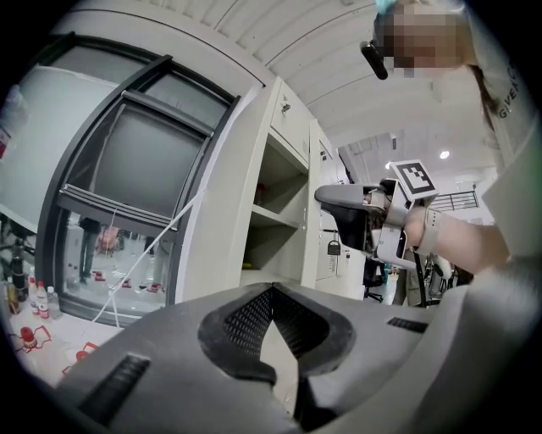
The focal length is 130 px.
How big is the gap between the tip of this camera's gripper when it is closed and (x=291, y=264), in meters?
0.385

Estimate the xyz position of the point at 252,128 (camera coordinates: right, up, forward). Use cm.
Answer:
(-6.1, 29.0, 36.7)

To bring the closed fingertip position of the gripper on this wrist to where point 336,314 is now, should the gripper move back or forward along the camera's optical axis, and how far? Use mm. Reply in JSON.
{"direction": "back", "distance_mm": 56}

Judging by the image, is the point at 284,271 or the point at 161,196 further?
the point at 161,196

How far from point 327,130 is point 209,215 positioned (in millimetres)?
2151

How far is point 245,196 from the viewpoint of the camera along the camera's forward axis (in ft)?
0.881

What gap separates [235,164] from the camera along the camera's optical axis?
363mm

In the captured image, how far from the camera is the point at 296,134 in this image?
1.523ft

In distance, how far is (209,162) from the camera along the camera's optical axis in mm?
861

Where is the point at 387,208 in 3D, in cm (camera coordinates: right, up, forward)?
(15.7, 1.2, 13.8)

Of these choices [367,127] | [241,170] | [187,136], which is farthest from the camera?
[367,127]

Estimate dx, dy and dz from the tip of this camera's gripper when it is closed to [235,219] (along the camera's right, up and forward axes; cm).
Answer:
(-8.0, 4.9, 14.3)

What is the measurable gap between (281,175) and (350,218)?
44.3 cm

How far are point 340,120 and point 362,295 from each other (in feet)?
7.634

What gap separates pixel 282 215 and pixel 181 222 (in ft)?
2.144

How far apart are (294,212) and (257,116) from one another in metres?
0.396

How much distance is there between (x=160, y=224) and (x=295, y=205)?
79.7cm

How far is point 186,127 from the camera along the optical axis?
81.7 centimetres

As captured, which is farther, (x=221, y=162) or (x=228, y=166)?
(x=221, y=162)

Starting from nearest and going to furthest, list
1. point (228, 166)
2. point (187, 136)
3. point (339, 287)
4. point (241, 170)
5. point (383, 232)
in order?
point (383, 232) < point (241, 170) < point (228, 166) < point (339, 287) < point (187, 136)

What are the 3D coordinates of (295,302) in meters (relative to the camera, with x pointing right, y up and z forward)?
(0.016, -0.057, 0.076)

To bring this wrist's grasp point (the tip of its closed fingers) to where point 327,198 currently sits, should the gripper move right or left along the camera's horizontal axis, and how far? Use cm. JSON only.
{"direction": "right", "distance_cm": 7.7}

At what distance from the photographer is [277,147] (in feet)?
1.301

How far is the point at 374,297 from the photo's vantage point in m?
1.683

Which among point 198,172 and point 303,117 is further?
point 198,172

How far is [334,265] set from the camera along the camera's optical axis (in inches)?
23.35

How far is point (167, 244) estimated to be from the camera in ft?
2.320
